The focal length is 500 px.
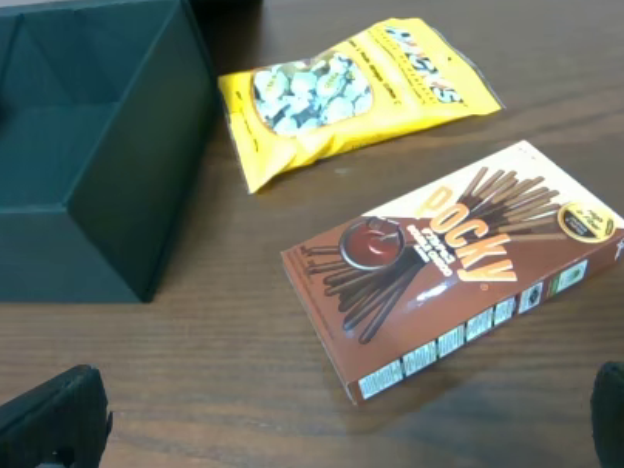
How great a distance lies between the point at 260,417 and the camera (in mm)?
223

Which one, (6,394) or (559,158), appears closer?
(6,394)

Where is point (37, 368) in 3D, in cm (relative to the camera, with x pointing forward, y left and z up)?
(26.0, 13.6, -6.7)

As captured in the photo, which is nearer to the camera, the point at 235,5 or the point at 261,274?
the point at 261,274

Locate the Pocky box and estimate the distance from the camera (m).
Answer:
[461, 258], 0.225 m

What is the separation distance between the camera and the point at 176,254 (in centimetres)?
29.1

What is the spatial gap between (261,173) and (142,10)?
0.138 metres

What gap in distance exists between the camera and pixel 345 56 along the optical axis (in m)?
0.343

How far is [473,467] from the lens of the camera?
19.4cm

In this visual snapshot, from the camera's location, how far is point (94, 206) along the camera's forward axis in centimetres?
22.9

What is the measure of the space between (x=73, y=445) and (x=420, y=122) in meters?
0.266

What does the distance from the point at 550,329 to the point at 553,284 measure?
0.021 metres

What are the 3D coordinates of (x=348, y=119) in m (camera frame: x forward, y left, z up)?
(0.306, -0.023, 0.071)

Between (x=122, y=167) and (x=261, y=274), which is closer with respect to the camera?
(x=122, y=167)

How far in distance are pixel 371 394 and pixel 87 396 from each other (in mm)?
144

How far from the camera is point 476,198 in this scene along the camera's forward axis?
0.808 feet

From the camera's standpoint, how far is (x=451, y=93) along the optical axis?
0.319 metres

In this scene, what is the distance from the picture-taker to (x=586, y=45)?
0.344m
